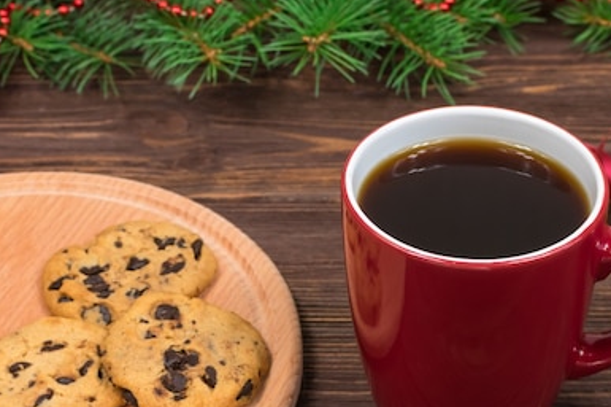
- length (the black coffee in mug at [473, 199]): 7.6 centimetres
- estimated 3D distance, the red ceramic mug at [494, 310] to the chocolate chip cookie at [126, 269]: 15.5 centimetres
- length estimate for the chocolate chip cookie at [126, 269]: 6.2 centimetres
